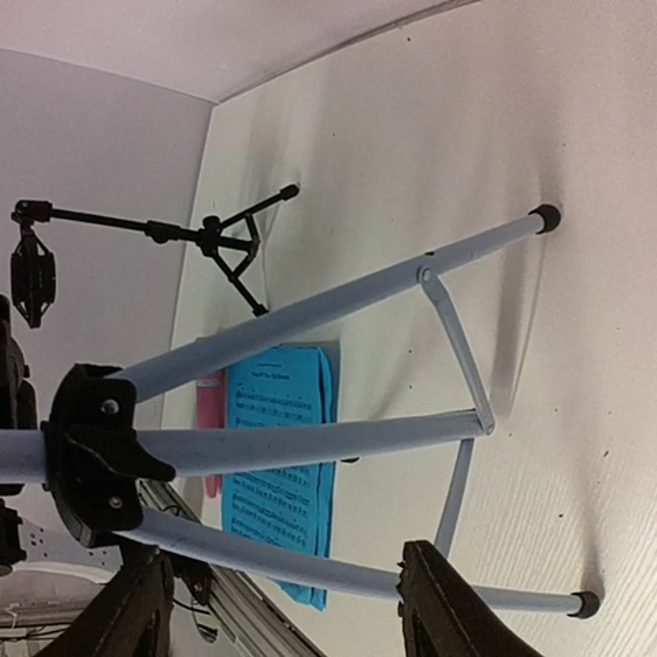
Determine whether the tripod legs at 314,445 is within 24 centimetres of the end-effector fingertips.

Yes.

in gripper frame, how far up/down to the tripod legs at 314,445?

Down: 5.2 centimetres.

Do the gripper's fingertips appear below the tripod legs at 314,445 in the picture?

Yes.

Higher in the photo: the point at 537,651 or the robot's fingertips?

The robot's fingertips.

